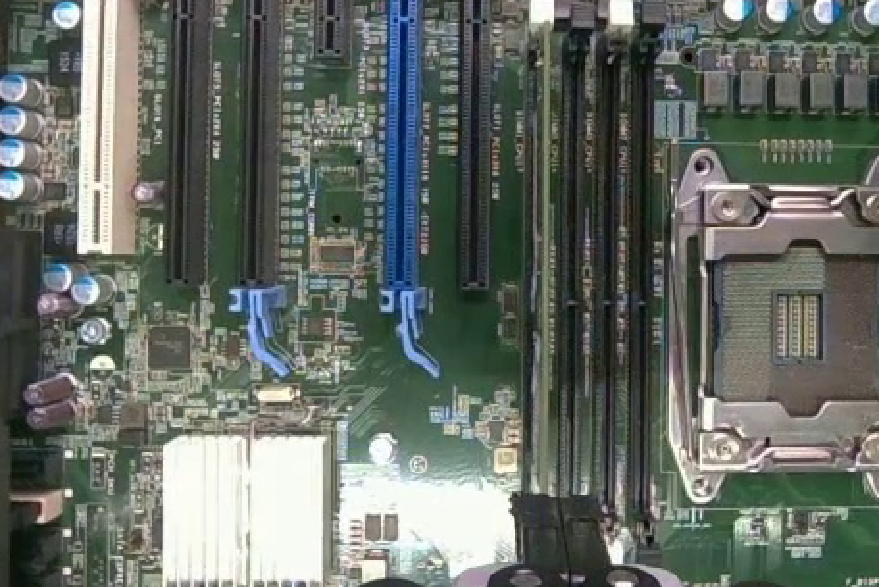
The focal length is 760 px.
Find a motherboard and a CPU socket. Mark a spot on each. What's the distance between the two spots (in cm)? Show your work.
Motherboard: at (627, 166), depth ≈ 22.3 cm
CPU socket: at (803, 368), depth ≈ 22.3 cm
Difference across the image ≈ 7.9 cm
Depth difference = 22.3 − 22.3 = 0.0 cm
Total distance = √(difference across the image² + depth difference²) = √(7.9² + 0.0²) = 7.9 cm
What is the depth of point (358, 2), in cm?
22.3
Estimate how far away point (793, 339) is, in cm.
22.3
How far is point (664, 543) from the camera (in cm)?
22.2
